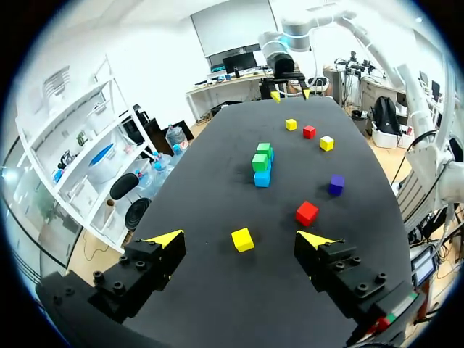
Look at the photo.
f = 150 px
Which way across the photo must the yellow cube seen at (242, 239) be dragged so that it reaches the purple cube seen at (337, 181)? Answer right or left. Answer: Right
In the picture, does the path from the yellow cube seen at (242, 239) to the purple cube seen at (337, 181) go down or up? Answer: Up
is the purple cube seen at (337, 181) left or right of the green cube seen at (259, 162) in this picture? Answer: Right
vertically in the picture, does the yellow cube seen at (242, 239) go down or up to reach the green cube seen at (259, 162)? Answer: Up
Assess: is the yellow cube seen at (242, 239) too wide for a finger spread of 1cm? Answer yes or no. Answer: Yes
